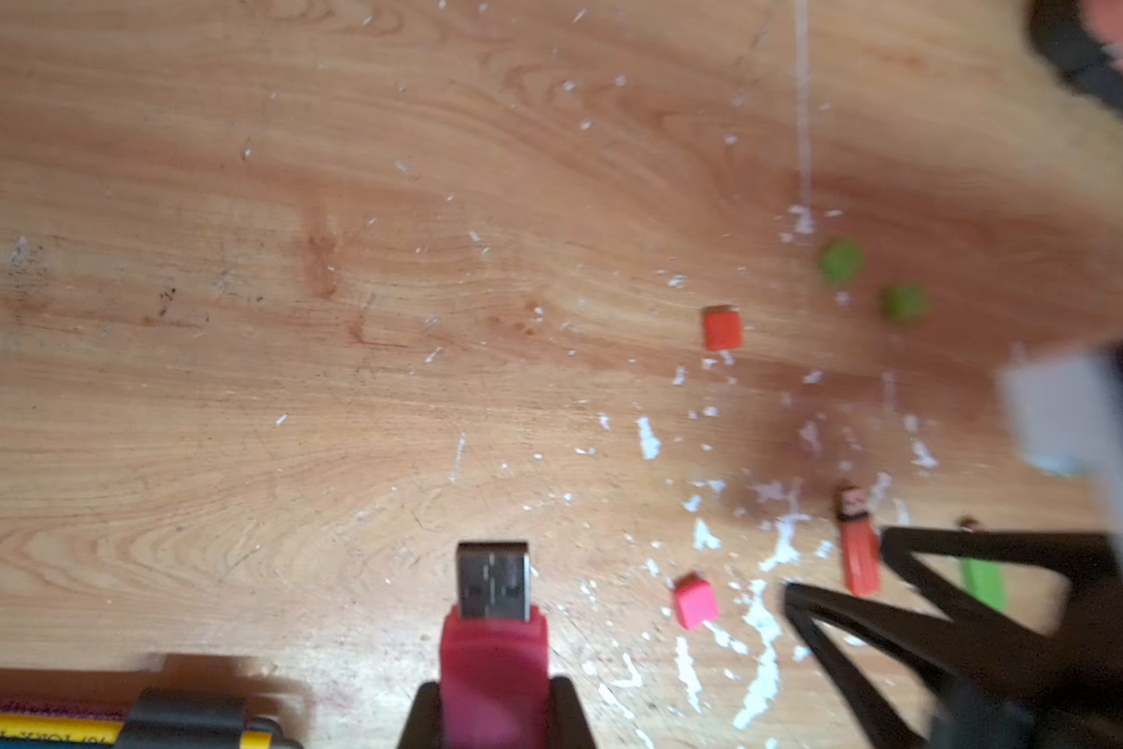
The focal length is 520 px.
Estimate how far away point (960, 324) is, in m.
0.301
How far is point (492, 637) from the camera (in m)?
0.083
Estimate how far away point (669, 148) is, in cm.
25.2
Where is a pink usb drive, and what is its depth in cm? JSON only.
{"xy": [494, 635], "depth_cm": 8.3}
